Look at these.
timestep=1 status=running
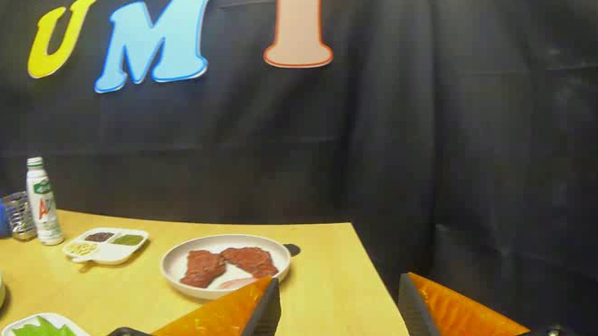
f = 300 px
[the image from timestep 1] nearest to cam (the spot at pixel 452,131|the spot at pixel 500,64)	the spot at pixel 500,64
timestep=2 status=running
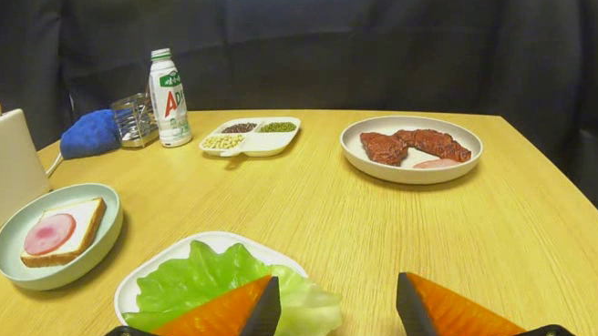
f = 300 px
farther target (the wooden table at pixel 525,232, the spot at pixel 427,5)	the spot at pixel 427,5
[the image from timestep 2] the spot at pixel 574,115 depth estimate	0.48 m
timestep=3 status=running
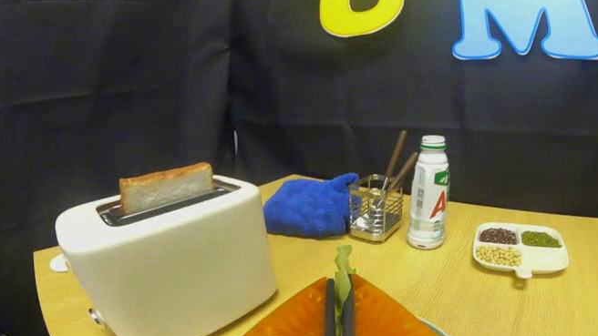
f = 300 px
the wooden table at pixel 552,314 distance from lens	0.22 m
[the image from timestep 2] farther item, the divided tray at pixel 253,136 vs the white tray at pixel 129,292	the divided tray
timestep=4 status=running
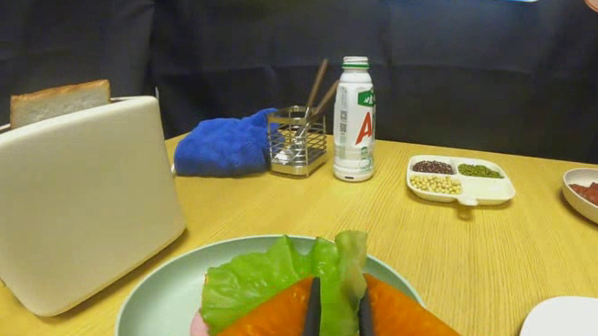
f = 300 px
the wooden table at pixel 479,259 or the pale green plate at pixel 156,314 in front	the pale green plate
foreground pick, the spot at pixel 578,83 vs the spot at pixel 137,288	the spot at pixel 137,288
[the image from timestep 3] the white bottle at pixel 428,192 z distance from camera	0.42 m
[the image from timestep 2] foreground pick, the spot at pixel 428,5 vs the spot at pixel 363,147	the spot at pixel 363,147
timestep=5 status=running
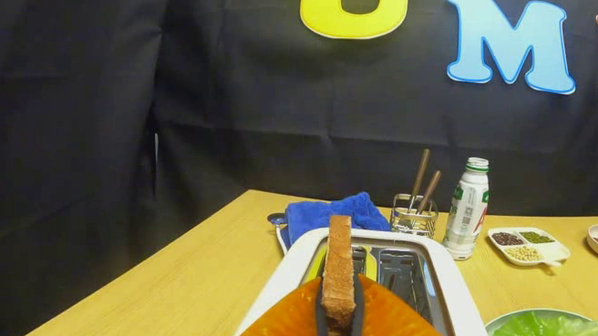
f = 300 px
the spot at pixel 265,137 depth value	0.77 m
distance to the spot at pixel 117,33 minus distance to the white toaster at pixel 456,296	0.54 m
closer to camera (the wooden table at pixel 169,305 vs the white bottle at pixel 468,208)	the wooden table
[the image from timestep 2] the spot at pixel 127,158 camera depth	0.51 m
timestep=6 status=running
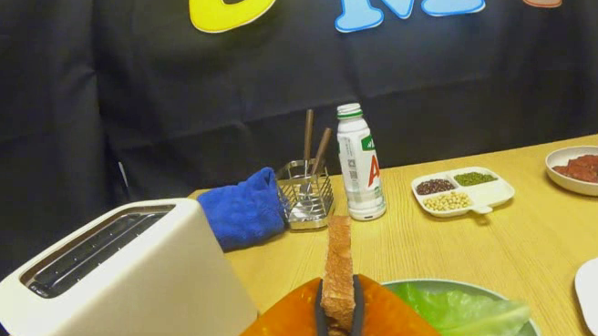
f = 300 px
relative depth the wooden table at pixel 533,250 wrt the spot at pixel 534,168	-0.22 m
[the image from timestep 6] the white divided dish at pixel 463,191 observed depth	0.45 m
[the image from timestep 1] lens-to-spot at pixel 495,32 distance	0.49 m
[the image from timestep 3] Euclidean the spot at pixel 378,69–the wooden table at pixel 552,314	0.70 m
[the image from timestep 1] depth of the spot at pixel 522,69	0.44 m
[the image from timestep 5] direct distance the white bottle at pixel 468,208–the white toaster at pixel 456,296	0.34 m
